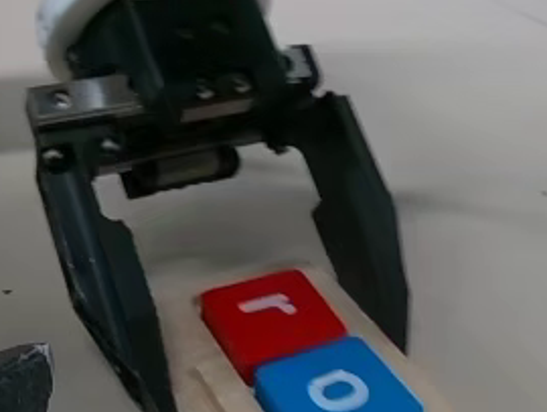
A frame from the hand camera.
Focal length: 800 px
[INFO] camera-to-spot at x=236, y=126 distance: 22.7 centimeters
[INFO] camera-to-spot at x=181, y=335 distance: 21.0 centimeters
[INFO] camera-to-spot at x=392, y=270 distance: 21.8 centimeters
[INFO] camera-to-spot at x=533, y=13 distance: 45.1 centimeters
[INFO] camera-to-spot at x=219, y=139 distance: 22.8 centimeters
